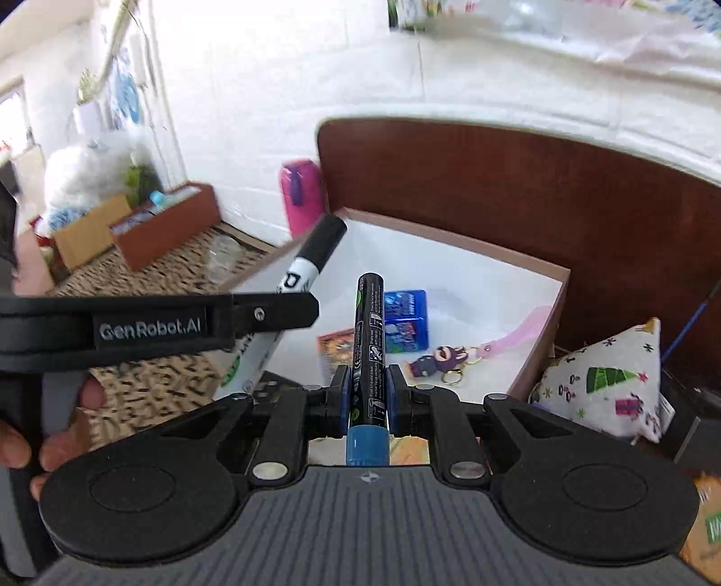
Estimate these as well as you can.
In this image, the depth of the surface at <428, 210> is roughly 0.377 meters.
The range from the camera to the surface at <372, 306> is 0.162 meters.
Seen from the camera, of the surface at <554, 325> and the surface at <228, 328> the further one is the surface at <554, 325>.
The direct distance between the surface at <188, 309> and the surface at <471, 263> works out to 0.316 meters.
